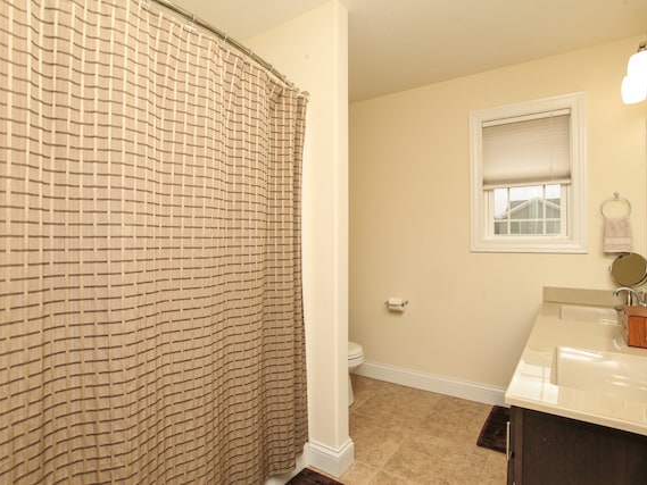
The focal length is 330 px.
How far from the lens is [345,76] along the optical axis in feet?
5.68

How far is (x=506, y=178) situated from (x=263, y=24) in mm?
1873

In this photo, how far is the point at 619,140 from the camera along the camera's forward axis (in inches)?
76.0

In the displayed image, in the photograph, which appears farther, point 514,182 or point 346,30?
point 514,182

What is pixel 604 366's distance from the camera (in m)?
1.19

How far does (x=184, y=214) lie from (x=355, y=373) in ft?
7.61

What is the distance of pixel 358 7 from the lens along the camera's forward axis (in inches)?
68.0

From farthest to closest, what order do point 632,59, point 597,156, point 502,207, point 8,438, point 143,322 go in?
1. point 502,207
2. point 597,156
3. point 632,59
4. point 143,322
5. point 8,438

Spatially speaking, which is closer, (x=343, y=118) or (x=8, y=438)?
(x=8, y=438)

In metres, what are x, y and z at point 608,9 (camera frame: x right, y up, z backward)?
(1.50, 1.22, -1.68)

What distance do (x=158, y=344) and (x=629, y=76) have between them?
7.85 ft

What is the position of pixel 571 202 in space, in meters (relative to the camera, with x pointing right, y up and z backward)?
(1.61, 0.26, -2.09)

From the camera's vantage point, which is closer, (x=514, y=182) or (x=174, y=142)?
(x=174, y=142)

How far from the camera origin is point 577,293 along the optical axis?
2038 mm

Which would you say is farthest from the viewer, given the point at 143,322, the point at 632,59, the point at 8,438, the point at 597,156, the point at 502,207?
the point at 502,207

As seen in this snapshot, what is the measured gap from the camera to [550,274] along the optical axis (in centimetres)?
213

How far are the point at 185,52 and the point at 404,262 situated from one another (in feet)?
6.85

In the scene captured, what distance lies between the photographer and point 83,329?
3.07ft

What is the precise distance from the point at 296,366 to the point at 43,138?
4.29 ft

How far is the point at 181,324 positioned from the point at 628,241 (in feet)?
7.84

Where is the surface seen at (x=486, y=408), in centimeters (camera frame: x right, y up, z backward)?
(115, -117, -229)

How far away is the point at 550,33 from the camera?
1.89m

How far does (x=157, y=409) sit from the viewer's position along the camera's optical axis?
110 centimetres
